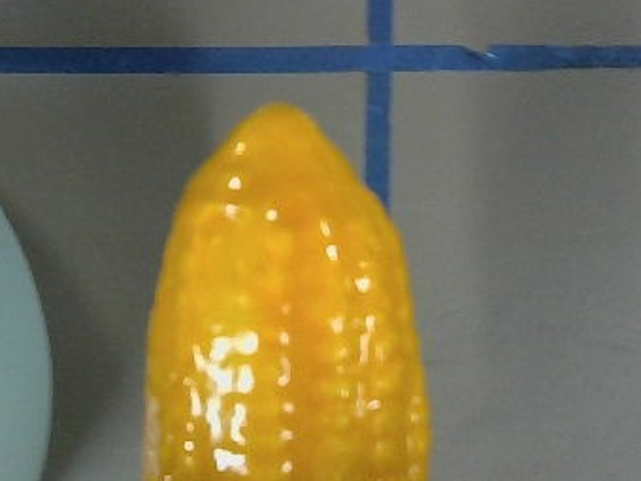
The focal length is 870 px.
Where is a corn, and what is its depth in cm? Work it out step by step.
Position in the image: (287, 410)
Opposite edges: (147, 406), (426, 413)
Apparent size = sqrt((426 - 147)**2 + (413 - 406)**2) = 279 px
Actual size ~ 4.2 cm
Distance from the camera = focal length * actual size / apparent size = 870 * 4.2 / 279 = 13.1 cm
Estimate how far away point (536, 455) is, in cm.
34.6
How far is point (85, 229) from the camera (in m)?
0.346
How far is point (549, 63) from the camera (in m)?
0.335
